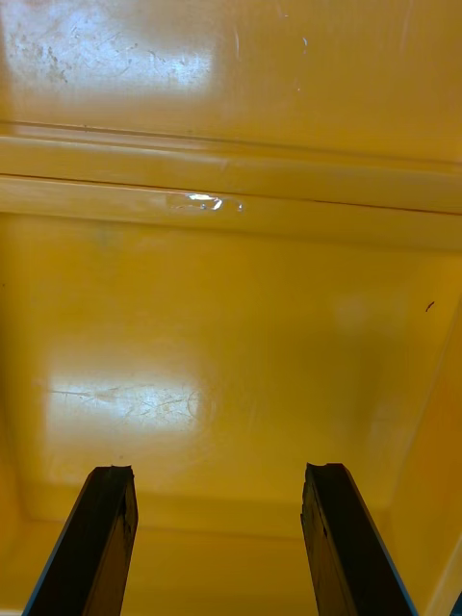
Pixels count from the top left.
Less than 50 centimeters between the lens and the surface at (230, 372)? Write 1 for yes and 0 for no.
1
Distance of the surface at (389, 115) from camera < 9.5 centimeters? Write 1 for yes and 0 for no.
0
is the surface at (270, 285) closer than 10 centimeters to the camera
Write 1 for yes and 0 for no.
0
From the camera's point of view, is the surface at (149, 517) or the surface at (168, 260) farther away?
The surface at (149, 517)
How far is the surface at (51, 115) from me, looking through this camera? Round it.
20 centimeters
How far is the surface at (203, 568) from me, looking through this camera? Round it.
30 centimeters
